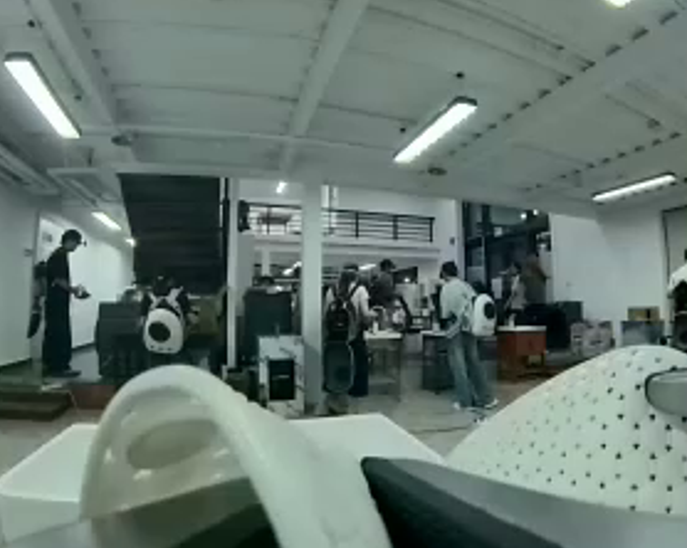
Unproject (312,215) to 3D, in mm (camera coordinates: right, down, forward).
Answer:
(-382, -714, 4558)

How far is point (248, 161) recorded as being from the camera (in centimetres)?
454.6

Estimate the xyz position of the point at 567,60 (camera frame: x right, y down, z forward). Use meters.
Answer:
(1.701, -1.668, 2.390)

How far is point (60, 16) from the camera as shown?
1681 millimetres

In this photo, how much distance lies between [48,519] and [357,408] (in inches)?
131.12

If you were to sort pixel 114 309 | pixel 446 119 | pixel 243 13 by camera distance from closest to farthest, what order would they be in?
1. pixel 243 13
2. pixel 446 119
3. pixel 114 309

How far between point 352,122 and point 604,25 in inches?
94.33

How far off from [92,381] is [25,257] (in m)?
2.053

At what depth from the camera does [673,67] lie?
7.104 ft

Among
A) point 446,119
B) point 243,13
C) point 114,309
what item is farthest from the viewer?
point 114,309

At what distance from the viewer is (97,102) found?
263.9 centimetres

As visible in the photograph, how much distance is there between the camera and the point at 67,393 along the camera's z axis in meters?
3.477

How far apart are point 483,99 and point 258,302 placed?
3307 millimetres

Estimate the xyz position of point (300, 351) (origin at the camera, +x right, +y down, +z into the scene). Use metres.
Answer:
(-0.452, 0.807, 3.818)

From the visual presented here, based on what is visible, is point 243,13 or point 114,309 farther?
point 114,309

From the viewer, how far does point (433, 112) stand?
333.7 cm

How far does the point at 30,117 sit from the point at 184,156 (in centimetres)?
176.0

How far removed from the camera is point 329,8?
2.088 meters

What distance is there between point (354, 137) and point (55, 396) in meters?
4.294

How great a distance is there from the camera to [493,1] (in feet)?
6.309

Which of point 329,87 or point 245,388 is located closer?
point 329,87

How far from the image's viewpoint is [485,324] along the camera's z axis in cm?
370.9

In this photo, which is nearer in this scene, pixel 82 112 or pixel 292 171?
pixel 82 112
